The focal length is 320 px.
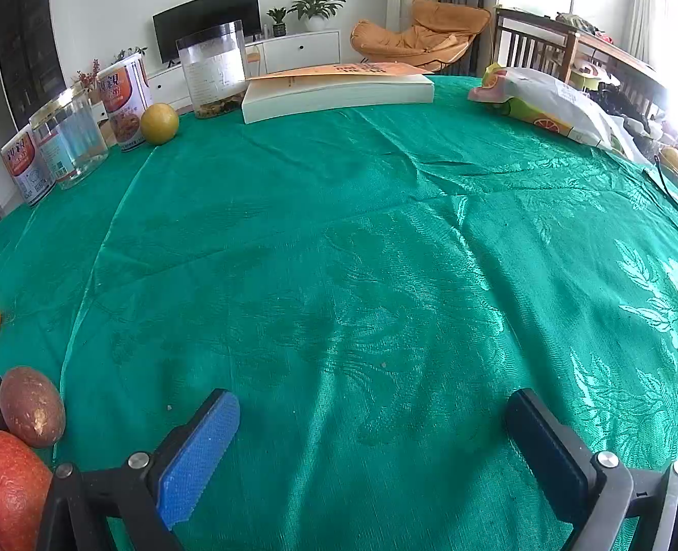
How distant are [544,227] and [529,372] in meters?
0.102

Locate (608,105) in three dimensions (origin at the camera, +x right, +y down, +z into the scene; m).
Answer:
(0.531, -0.370, 0.394)

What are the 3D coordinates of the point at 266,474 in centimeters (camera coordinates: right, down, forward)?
(-2.8, 6.9, 9.4)

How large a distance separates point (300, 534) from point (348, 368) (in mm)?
66

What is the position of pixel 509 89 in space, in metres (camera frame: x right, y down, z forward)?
(0.169, -0.200, 0.252)

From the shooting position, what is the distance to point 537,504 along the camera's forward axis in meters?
0.073

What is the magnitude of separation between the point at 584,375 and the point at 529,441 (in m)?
0.053

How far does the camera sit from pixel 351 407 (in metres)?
0.108

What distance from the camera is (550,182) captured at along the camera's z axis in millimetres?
195

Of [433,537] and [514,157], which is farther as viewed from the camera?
[514,157]

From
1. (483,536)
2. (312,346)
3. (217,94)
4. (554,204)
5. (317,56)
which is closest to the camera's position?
(483,536)

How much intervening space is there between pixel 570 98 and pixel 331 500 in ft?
1.316

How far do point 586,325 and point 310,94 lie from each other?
0.310 meters

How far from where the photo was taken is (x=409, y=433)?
0.099 metres

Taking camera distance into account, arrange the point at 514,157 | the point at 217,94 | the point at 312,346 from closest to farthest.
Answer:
the point at 312,346, the point at 514,157, the point at 217,94

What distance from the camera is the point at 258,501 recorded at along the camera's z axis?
0.087 m

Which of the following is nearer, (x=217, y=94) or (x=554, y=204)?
(x=554, y=204)

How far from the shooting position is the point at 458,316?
0.128 meters

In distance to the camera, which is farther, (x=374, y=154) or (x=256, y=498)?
(x=374, y=154)

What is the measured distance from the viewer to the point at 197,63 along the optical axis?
28.3cm

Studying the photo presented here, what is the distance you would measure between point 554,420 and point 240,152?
279 millimetres

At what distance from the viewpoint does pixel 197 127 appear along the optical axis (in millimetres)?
319

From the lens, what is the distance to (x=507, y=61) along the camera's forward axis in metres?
1.490
